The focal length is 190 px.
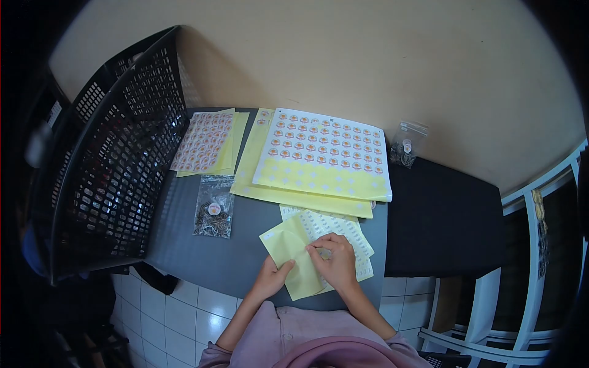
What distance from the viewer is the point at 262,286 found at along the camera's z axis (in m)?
0.302

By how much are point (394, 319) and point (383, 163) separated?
1.325 meters

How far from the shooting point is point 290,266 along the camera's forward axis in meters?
0.338

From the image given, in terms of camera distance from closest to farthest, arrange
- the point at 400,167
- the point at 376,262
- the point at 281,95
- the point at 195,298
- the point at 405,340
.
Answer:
the point at 405,340 → the point at 376,262 → the point at 281,95 → the point at 400,167 → the point at 195,298

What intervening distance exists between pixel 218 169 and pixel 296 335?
0.400 metres

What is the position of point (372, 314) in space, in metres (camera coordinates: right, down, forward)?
(0.126, 0.225, 0.284)

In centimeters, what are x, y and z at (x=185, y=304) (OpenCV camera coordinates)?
(-90.6, 84.2, 104.1)

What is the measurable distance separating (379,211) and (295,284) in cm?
25.5

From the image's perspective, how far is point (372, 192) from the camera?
420mm

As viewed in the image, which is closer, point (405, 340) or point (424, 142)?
point (405, 340)

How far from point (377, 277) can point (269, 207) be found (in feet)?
0.957

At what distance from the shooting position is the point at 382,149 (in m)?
0.487

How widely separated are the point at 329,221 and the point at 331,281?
0.145 metres

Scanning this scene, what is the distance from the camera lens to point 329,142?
480 millimetres

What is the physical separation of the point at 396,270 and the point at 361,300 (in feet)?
1.232

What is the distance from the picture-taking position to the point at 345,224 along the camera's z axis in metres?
0.414

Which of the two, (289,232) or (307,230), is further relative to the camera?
(307,230)

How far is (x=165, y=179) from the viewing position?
1.357 feet

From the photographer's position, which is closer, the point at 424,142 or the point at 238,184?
the point at 238,184

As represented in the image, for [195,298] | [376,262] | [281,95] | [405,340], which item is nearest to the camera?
[405,340]

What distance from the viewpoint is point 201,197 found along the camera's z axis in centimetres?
40.4

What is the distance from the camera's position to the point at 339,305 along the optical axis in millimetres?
340

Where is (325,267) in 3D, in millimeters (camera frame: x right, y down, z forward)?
(36, 128, 309)
